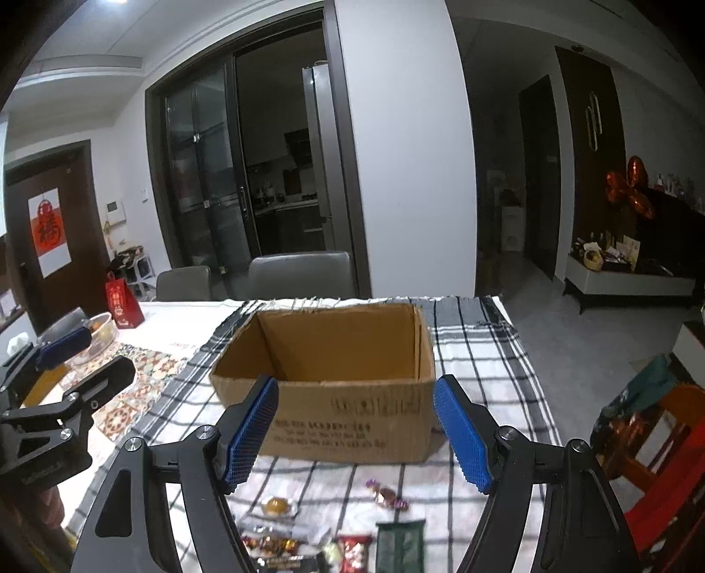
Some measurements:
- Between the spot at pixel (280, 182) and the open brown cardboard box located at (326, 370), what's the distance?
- 385.4 cm.
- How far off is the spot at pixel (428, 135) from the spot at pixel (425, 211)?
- 39.1 cm.
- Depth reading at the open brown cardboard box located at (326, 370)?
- 40.9 cm.
